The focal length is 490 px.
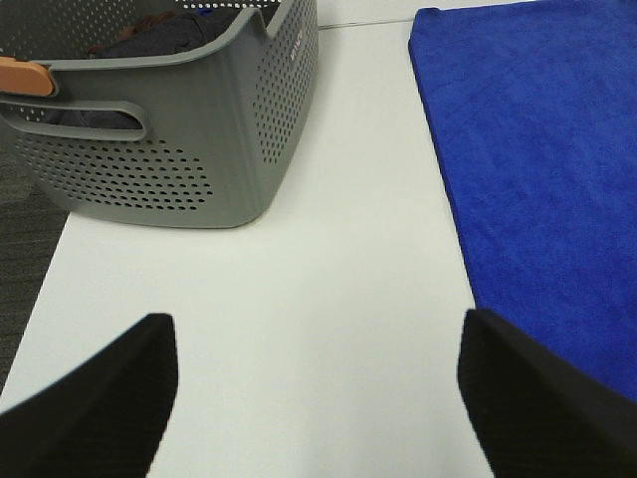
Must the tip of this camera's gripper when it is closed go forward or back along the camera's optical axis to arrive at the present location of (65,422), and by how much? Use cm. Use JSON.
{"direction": "back", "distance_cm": 4.8}

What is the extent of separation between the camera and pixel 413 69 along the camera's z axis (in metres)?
0.623

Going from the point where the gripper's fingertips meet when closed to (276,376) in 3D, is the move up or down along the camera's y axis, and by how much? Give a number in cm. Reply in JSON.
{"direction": "down", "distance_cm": 8.9}

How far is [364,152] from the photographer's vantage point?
528 mm

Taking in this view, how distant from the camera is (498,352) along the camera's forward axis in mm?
99

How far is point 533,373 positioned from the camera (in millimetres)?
87

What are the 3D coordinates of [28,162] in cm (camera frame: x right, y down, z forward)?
(-25.2, -4.8, 43.4)

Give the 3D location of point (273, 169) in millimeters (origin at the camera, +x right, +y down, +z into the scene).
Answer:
(-42, -46, 472)

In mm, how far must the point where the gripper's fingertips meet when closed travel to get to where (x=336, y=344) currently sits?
275

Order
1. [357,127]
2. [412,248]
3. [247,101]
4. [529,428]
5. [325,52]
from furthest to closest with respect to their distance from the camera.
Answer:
[325,52], [357,127], [412,248], [247,101], [529,428]

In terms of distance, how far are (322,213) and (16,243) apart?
127.2cm

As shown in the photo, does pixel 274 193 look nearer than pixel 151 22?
Yes

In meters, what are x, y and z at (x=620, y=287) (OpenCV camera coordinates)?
(0.244, 0.056, 0.398)

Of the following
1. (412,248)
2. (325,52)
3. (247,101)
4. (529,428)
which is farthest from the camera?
(325,52)

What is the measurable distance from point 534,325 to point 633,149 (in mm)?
240

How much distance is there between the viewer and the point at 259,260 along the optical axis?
1.462ft

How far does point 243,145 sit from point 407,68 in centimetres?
31.1

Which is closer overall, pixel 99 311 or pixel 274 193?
pixel 99 311

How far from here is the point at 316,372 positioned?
1.223 ft

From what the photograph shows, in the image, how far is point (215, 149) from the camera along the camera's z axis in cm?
38.5

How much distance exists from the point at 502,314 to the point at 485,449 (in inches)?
12.01

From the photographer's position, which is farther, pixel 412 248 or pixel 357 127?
pixel 357 127

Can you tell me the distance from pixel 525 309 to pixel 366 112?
0.940 feet

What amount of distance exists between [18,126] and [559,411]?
0.420 meters

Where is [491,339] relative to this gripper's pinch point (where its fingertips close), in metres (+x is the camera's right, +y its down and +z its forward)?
(0.036, -0.007, -0.019)

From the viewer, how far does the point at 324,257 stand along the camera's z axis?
44.2cm

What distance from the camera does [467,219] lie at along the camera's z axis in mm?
455
